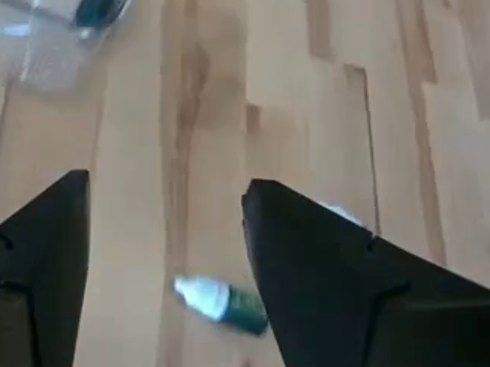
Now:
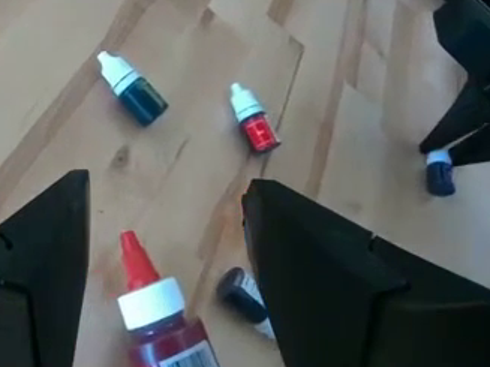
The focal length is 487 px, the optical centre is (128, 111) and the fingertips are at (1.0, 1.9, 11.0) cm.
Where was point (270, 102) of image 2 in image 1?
[357, 178]
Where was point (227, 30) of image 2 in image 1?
[277, 118]
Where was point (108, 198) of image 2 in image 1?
out of view
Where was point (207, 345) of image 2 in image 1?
out of view
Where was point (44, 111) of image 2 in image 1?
out of view
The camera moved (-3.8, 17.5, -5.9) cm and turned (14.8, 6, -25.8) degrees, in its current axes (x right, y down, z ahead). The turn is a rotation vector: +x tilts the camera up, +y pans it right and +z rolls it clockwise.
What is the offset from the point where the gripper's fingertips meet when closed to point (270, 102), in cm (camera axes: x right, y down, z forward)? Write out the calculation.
Match in image 1: (357, 178)
Lens distortion: small
Corrected for the turn = (357, 178) rotated by (-14.8, -6, 25.8) degrees = (235, 395)
Disparity in y = 395 - 102 = 293 px
Pixels from centre = 395 - 111 = 284 px
Depth = (focal length * move down - pixels from centre * move ahead) / disparity = (487 * 17.5 - 284 * (-5.9)) / 293 = (8522.5 - (-1675.6)) / 293 = 10198.1 / 293 = 34.8 cm
Right of the camera = (x - centre x) * depth / focal length = (270 - 128) * 34.8 / 487 = 10.1 cm
Down from the camera = (y - centre y) * depth / focal length = (102 - 111) * 34.8 / 487 = -0.6 cm
Offset = (right, down, depth) - fingertips = (10.1, -0.6, 34.8) - (1.0, 1.9, 11.0) = (9.1, -2.5, 23.8) cm
Is that point where the fingertips would close? no
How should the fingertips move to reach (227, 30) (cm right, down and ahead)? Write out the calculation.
Match in image 1: (277, 118)
Lens distortion: small
Corrected for the turn = (277, 118) rotated by (-14.8, -6, 25.8) degrees = (184, 297)
Disparity in y = 297 - 30 = 267 px
Pixels from centre = 297 - 111 = 186 px
Depth = (focal length * move down - pixels from centre * move ahead) / disparity = (487 * 17.5 - 186 * (-5.9)) / 267 = (8522.5 - (-1097.4)) / 267 = 9619.9 / 267 = 36.0 cm
Right of the camera = (x - centre x) * depth / focal length = (227 - 128) * 36.0 / 487 = 7.3 cm
Down from the camera = (y - centre y) * depth / focal length = (30 - 111) * 36.0 / 487 = -6.0 cm
Offset = (right, down, depth) - fingertips = (7.3, -6.0, 36.0) - (1.0, 1.9, 11.0) = (6.3, -7.9, 25.0) cm
Is that point where the fingertips would close? no
